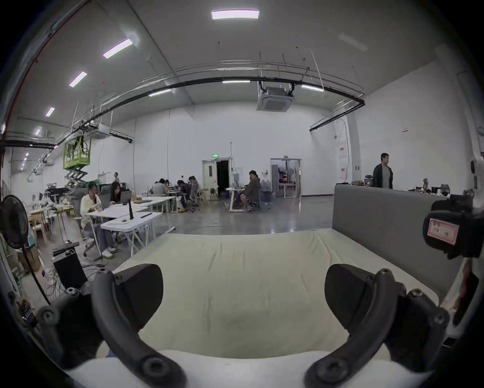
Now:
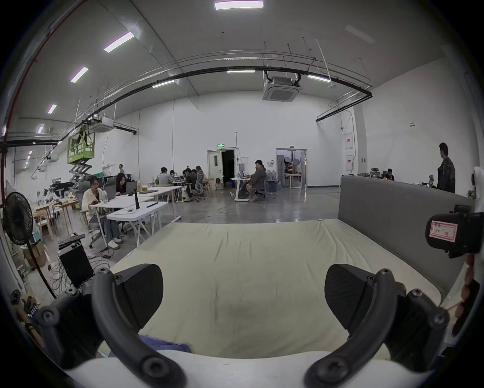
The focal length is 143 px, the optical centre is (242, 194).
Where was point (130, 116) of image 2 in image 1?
[126, 124]
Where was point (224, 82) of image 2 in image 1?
[220, 92]
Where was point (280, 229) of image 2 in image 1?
[274, 240]
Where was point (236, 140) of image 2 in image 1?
[231, 150]
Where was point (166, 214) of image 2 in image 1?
[160, 225]
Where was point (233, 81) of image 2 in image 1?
[228, 91]
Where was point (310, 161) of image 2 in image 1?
[304, 171]
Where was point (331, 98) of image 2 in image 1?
[324, 107]
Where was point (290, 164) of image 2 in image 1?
[284, 174]
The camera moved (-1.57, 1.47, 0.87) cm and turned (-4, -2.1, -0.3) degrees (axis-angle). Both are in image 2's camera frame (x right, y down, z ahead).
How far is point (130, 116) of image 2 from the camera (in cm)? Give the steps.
Same point in image 1: (126, 124)
Lens distortion: too large to triangulate
Estimated depth: about 652.1 cm
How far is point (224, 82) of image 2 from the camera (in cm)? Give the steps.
Same point in image 1: (220, 92)
Lens distortion: too large to triangulate
Estimated depth: about 539.6 cm
